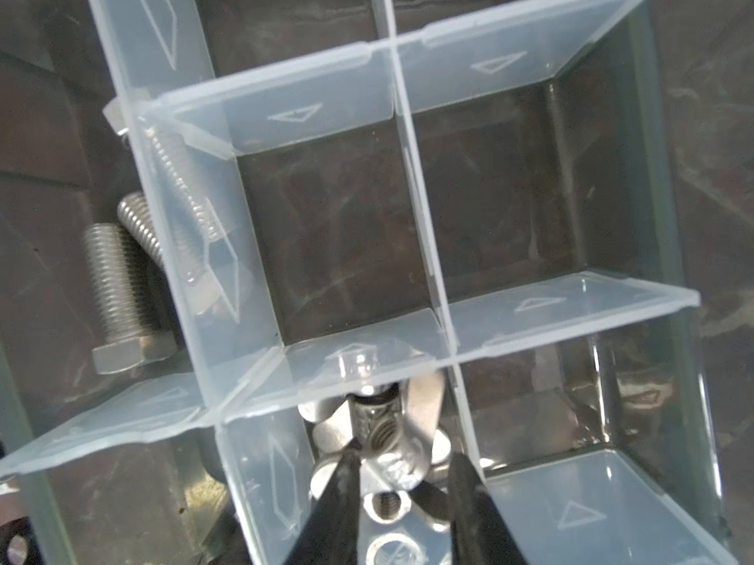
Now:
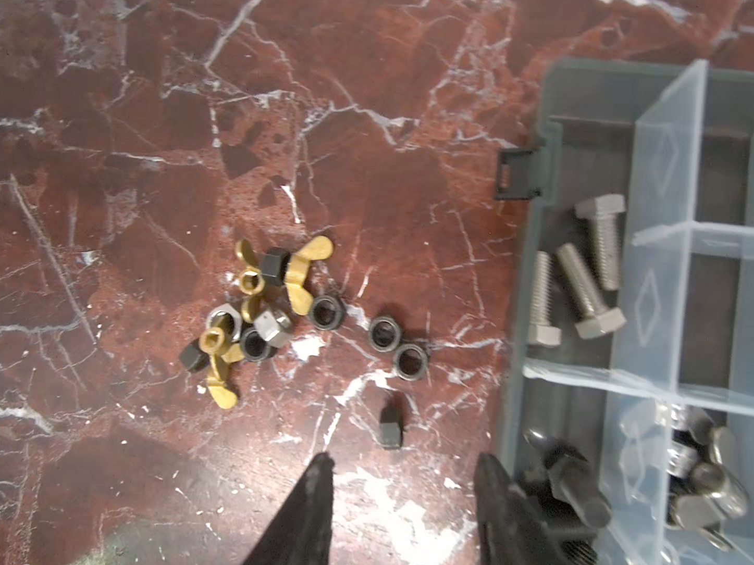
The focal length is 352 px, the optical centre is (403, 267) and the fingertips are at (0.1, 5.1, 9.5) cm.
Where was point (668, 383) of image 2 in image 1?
[201, 394]
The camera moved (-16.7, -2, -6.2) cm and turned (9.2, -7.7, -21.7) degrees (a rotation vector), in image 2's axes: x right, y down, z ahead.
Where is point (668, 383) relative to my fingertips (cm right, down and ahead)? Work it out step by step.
Match in image 1: (201, 394)
Lens distortion: small
Corrected for the turn = (201, 394) rotated by (-9.2, 7.7, 21.7) degrees = (209, 373)
Parallax in x = 209 - 668 = -459 px
Pixels from centre = 209 - 403 = -194 px
Depth = (focal length * move right - pixels from centre * move ahead) / parallax = (352 * (-16.7) - (-194) * (-6.2)) / (-459) = (-5878.4 - 1202.8) / (-459) = -7081.2 / (-459) = 15.4 cm
Right of the camera: about 11.7 cm
Down from the camera: about 4.7 cm
Offset = (right, down, depth) - fingertips = (11.7, 4.7, 15.4) - (0.1, 5.1, 9.5) = (11.6, -0.4, 5.9) cm
Between the fingers? no
